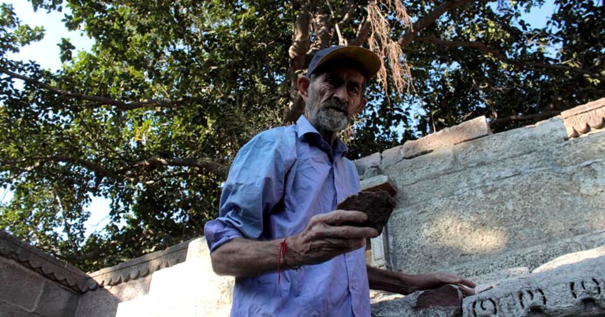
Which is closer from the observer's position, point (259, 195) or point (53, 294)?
point (259, 195)

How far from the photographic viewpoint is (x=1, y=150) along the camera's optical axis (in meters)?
10.1

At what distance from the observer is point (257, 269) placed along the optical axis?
1.84 meters

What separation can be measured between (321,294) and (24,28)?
1016 centimetres

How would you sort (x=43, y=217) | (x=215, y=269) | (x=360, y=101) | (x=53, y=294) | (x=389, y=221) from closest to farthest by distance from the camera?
1. (x=215, y=269)
2. (x=360, y=101)
3. (x=389, y=221)
4. (x=53, y=294)
5. (x=43, y=217)

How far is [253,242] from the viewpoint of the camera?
1880 mm

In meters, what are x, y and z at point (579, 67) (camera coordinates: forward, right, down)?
(9.36, 4.42, -1.45)

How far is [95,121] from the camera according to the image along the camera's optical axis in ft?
34.1

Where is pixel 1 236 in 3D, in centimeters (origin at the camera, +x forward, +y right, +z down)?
(456, -235, 61)

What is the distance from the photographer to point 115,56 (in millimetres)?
9805

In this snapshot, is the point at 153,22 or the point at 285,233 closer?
the point at 285,233

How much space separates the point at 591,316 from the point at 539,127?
184 cm

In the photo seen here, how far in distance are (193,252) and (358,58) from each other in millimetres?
1765

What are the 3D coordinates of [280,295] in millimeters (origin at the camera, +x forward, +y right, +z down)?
(1876, -72, 438)

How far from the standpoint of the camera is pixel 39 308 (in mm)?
4719

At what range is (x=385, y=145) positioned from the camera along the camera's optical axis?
9883 mm

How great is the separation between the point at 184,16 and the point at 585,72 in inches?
252

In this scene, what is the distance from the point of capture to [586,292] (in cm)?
167

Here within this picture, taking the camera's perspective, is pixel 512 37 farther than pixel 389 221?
Yes

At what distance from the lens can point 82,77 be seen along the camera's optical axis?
1028 centimetres

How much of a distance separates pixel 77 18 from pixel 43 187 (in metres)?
3.33

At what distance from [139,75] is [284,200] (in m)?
8.50

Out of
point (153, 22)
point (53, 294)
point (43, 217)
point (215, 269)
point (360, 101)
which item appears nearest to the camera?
point (215, 269)
